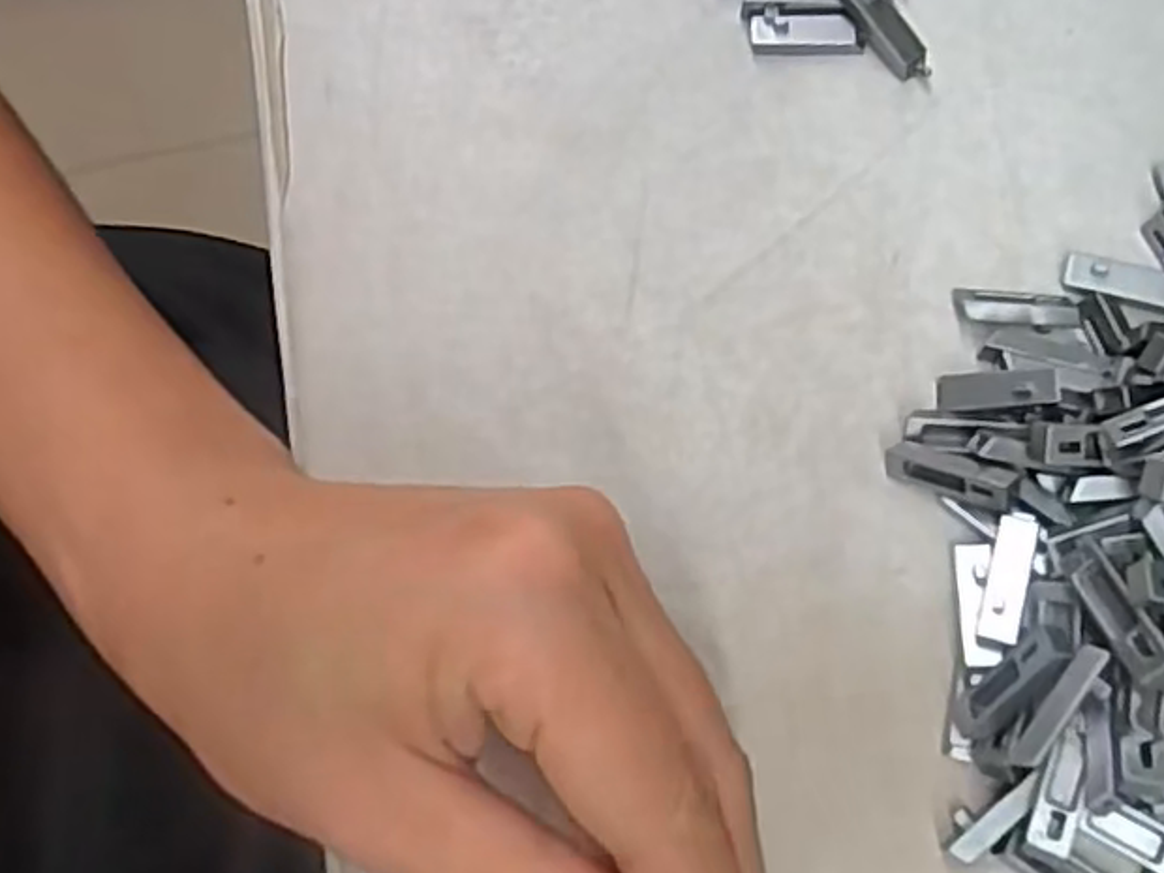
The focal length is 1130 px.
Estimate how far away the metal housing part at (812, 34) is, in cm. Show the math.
Edges: (747, 30), (857, 30)
Physical span ≈ 2.4 cm
Span in the image = 857 − 747 = 110 px
Depth = focal length × physical span ÷ span in the image = 1130 × 2.4 ÷ 110 = 24.7 cm
